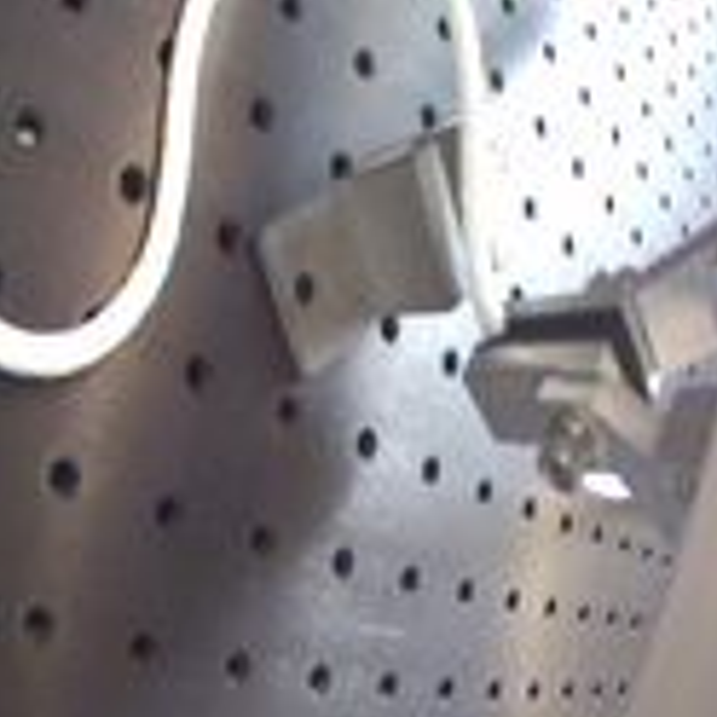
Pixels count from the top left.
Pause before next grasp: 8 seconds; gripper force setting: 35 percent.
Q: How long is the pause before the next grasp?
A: 8 seconds
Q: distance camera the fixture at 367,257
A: Approx. 15.8 centimetres.
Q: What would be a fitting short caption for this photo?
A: Metal parts on a perforated surface
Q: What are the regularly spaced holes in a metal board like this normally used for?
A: They are normally used for fastening parts to the board.
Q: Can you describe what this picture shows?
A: A metal surface dotted with rows of holes has a bent metal piece and a metal assembly on it, with pale cables running across the view.
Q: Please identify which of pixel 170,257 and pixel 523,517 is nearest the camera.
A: Pixel 170,257.
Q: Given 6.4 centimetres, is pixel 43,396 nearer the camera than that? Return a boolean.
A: False
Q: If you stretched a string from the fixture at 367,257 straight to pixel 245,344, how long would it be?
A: Approx. 3.7 centimetres.
